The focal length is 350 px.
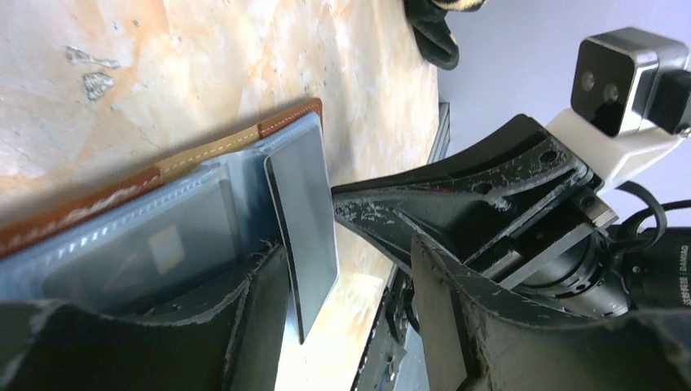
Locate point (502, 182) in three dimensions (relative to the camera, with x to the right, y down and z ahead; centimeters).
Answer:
(7.3, -0.7, 17.0)

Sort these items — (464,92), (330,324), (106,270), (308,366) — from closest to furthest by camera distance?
(106,270) → (308,366) → (330,324) → (464,92)

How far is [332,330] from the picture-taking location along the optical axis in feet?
0.749

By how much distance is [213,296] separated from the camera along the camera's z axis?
0.082 metres

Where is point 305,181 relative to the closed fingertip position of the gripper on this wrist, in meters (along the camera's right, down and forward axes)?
(-0.020, -0.025, 0.002)

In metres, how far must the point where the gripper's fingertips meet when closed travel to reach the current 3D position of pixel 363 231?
0.043

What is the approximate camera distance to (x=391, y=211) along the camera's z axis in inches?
7.32

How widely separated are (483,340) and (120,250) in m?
0.083

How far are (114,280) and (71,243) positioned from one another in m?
0.014

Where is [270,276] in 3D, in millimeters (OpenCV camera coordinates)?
(-24, 24, 106)

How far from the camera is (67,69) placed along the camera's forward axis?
78 millimetres

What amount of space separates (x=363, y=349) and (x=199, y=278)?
0.726ft

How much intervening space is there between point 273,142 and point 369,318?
8.55 inches

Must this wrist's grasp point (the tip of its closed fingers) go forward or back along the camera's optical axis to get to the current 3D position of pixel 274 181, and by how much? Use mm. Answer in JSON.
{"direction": "back", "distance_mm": 23}

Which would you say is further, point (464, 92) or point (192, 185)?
point (464, 92)

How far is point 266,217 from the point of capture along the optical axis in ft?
0.440

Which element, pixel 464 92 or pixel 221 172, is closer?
pixel 221 172

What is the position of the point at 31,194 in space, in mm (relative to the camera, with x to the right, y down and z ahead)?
(-67, 0, 73)

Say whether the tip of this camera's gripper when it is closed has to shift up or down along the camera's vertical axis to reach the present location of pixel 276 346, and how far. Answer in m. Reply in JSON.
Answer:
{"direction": "down", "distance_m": 0.030}

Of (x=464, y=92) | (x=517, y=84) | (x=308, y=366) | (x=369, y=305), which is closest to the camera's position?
(x=308, y=366)

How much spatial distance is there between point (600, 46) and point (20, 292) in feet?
0.744

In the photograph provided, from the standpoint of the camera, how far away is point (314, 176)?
16.2 centimetres

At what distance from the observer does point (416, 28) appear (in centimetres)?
34.2

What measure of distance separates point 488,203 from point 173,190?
0.149 meters

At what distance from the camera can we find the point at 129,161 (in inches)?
3.65

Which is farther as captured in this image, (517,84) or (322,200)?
(517,84)

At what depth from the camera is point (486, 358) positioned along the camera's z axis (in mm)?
66
